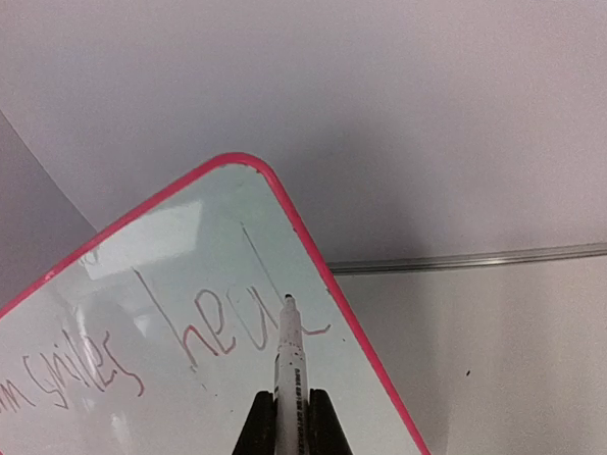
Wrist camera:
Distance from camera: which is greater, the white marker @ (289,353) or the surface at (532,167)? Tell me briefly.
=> The surface at (532,167).
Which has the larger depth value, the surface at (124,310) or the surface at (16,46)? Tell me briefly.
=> The surface at (16,46) is further.
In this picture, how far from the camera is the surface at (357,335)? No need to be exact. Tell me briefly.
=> About 196 millimetres from the camera.
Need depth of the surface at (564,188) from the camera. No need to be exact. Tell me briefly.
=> I'd estimate 319 millimetres.
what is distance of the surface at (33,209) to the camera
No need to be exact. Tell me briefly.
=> 653 millimetres from the camera.
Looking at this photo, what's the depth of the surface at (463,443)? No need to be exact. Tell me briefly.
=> 257 millimetres, roughly.
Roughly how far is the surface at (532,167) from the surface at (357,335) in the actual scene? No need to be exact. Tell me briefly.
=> About 278 millimetres, straight-line.
